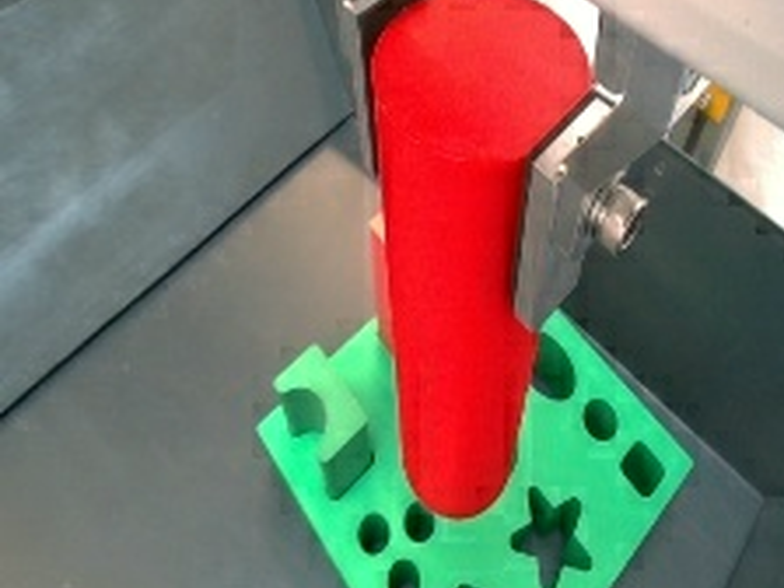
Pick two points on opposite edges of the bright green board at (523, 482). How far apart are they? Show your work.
True span ≈ 23.8 cm
Edge pixels: (347, 586), (646, 411)
Span in pixels = √((646 − 347)² + (586 − 411)²) = 346 px
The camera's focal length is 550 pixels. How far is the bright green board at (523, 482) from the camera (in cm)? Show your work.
Depth = focal length × true span / span in pixels = 550 × 23.8 / 346 = 37.8 cm
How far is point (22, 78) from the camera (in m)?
0.454
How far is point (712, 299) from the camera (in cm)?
41.3
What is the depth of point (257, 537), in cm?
41.6
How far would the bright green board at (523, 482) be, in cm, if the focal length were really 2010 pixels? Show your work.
Depth = focal length × true span / span in pixels = 2010 × 23.8 / 346 = 138.3 cm
